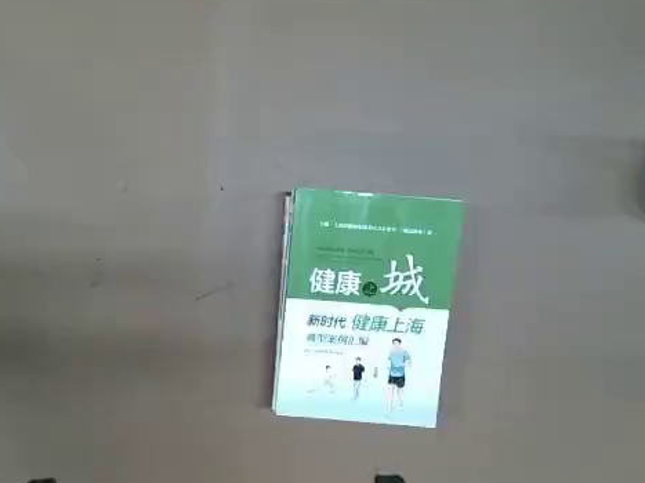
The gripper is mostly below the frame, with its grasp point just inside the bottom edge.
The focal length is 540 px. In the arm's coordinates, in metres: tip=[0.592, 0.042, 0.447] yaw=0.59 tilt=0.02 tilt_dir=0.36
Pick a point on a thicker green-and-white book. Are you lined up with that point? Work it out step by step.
Thicker green-and-white book: at (370, 307)
Where the gripper would land: (237, 294)
Error right in the image ≈ 0.138 m
Error up in the image ≈ -0.009 m
Image right, in the arm's axes = (cos(yaw), sin(yaw)) = (cos(0.59), sin(0.59)) = (0.831, 0.556)
Image up, in the arm's axes = (-sin(yaw), cos(yaw)) = (-0.556, 0.831)
Move = error right * image right + error up * image up = 0.138 * (0.831, 0.556) + (-0.009) * (-0.556, 0.831) = (0.120, 0.069) m
Goal = tip + move = (0.592, 0.042) + (0.120, 0.069) = (0.712, 0.111) m
Distance to move = sqrt(0.120^2 + 0.069^2) = 0.138 m
Lined up (within 0.02 m)? 0.138 >= 0.02, so no
